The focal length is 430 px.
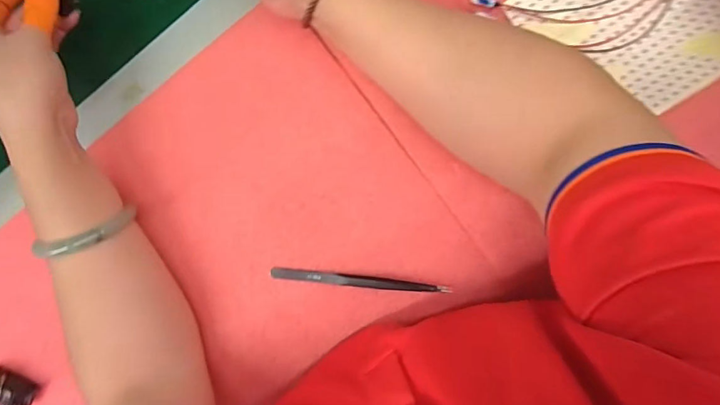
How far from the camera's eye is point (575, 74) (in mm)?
258

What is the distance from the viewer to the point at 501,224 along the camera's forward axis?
0.330 metres

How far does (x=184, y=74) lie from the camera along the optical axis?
1.076 feet

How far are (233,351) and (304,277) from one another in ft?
0.282

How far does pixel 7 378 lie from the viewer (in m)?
0.341

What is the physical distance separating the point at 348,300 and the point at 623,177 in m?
0.201

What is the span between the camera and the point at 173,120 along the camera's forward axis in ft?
1.077

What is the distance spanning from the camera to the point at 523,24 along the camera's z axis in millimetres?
314

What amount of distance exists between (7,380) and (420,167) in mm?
380

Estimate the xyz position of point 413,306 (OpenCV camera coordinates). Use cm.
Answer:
(4.0, 7.9, 34.1)

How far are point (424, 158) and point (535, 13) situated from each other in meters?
0.127

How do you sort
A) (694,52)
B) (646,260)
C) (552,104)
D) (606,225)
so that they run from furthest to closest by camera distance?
(694,52) > (552,104) > (606,225) > (646,260)

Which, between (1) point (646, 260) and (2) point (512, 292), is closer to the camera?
(1) point (646, 260)

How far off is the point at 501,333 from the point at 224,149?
232mm

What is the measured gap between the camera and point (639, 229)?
0.668 ft

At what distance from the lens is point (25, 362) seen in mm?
354

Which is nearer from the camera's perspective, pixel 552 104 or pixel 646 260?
pixel 646 260

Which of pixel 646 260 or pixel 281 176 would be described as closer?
pixel 646 260

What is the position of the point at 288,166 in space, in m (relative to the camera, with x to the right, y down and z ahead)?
(-0.056, -0.028, 0.332)

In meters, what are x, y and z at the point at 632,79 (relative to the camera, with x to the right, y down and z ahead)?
(0.188, -0.087, 0.315)

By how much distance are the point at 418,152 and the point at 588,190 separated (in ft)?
0.405

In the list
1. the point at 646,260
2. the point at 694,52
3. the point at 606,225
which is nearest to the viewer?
the point at 646,260

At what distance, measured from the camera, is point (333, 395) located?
0.290 meters
